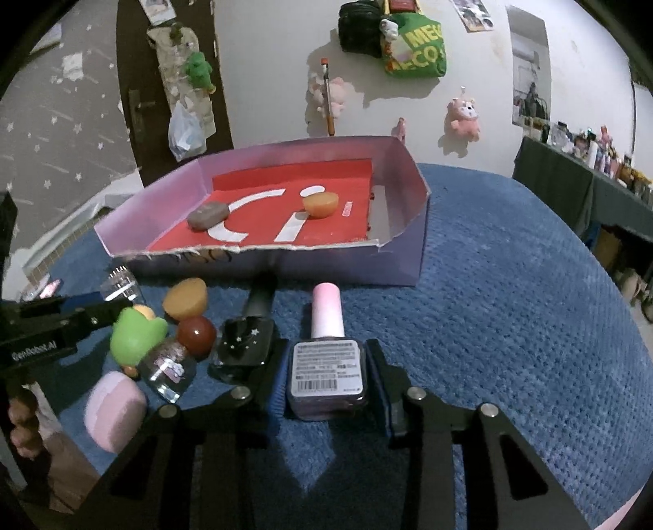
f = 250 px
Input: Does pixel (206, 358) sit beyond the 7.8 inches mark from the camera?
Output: No.
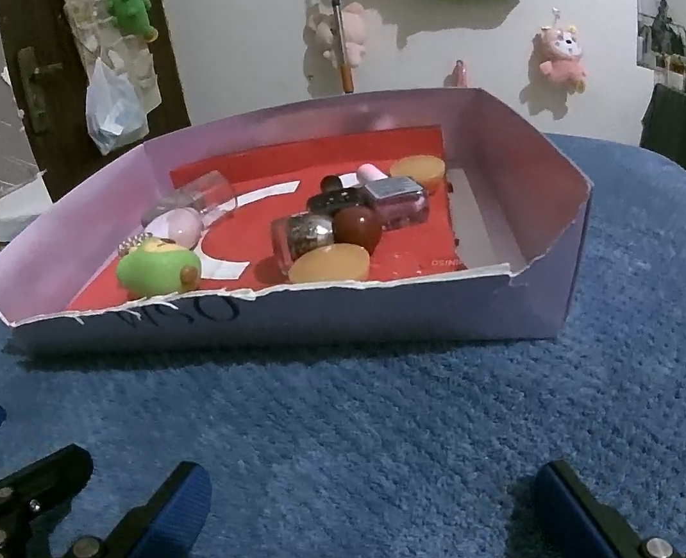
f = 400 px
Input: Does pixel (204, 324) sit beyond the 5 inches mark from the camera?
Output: Yes.
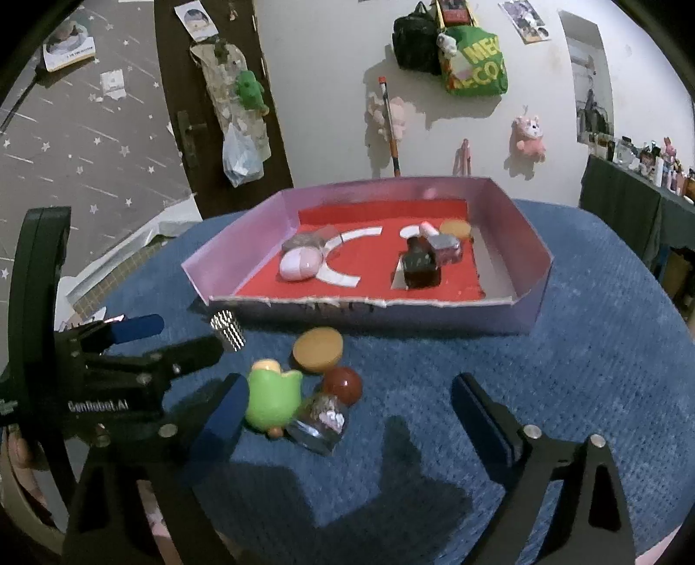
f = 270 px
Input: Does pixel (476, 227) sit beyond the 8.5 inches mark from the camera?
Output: Yes.
